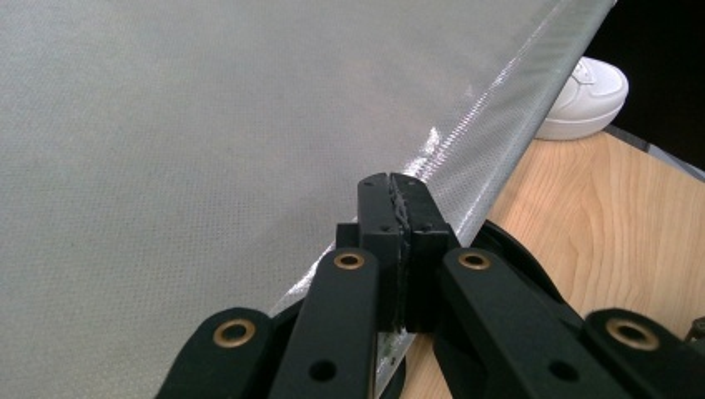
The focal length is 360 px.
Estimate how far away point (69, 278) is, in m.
0.096
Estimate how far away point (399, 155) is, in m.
0.125
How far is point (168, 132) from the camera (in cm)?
12.6
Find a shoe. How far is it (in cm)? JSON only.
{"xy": [589, 103], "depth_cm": 41.0}
